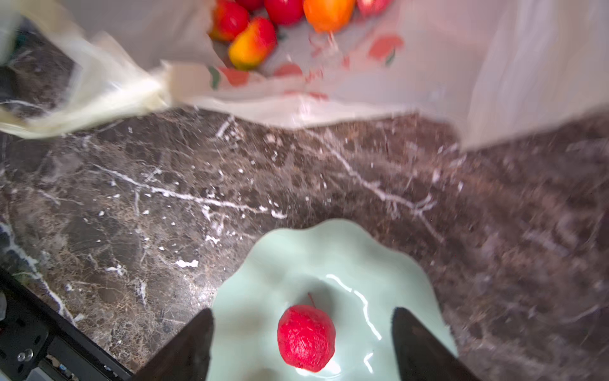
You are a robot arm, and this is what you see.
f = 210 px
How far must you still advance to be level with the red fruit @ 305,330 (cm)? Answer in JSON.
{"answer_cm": 6.3}
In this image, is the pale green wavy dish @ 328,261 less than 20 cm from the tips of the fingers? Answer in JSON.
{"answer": true}
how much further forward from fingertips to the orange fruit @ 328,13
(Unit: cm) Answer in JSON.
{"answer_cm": 30.0}
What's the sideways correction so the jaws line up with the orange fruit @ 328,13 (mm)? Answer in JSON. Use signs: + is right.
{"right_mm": 34}
